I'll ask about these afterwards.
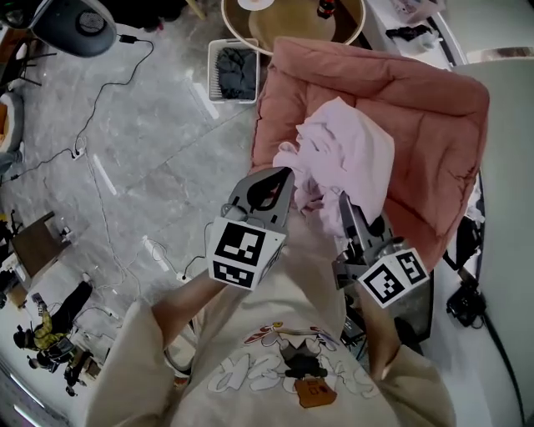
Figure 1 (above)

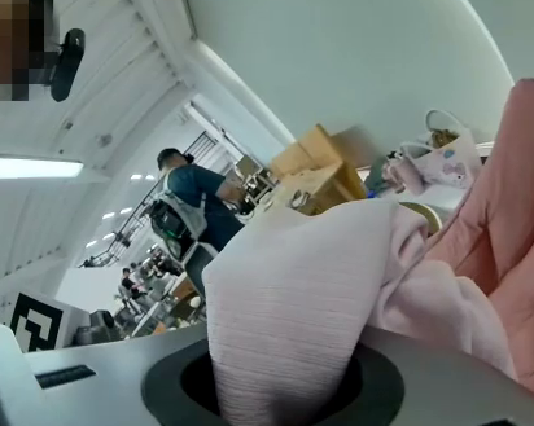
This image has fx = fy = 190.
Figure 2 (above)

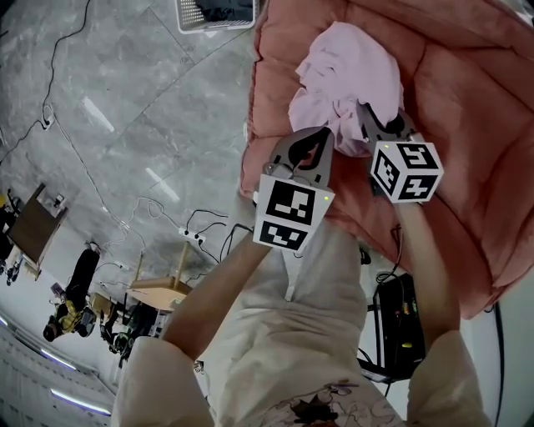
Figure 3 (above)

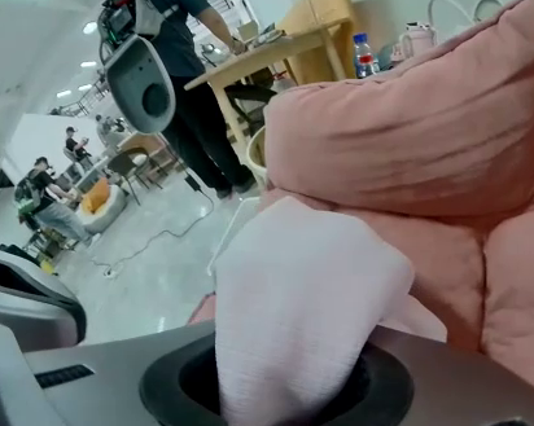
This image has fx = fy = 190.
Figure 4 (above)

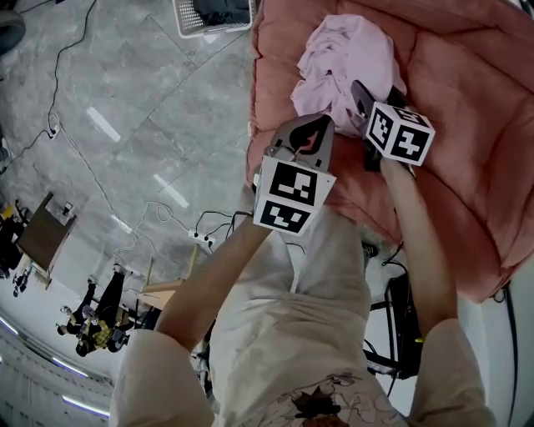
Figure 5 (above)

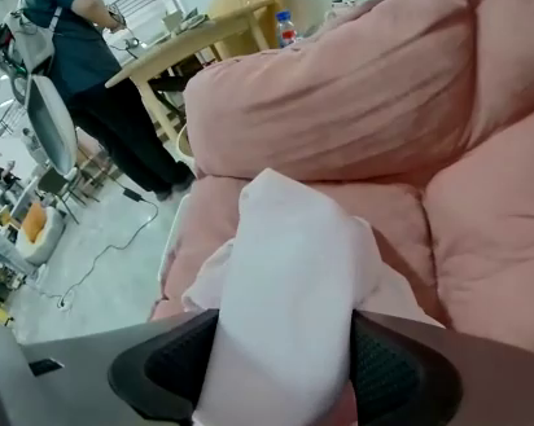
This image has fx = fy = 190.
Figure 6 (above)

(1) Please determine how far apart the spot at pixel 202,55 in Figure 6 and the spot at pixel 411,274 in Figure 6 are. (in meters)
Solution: It comes to 2.29 m.
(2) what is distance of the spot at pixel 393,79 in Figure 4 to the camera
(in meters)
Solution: I'd estimate 0.18 m.
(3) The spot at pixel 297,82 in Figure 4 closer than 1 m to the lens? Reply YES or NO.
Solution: NO
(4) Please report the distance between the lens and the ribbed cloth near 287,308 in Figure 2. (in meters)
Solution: About 0.07 m from the camera.
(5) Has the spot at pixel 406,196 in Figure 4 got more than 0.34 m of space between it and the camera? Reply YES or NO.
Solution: NO
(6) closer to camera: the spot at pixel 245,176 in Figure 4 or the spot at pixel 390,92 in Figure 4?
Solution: That's the spot at pixel 390,92 in Figure 4.
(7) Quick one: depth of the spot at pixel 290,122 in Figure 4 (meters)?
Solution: Roughly 0.26 m.
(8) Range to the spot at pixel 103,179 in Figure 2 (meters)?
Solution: Close to 2.48 m.
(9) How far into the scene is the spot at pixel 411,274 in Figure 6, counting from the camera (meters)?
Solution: Approximately 0.17 m.
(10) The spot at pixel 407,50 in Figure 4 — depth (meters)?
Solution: 0.47 m, roughly.
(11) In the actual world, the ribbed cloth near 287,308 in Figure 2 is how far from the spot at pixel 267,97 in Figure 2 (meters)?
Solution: Straight line: 1.99 m.
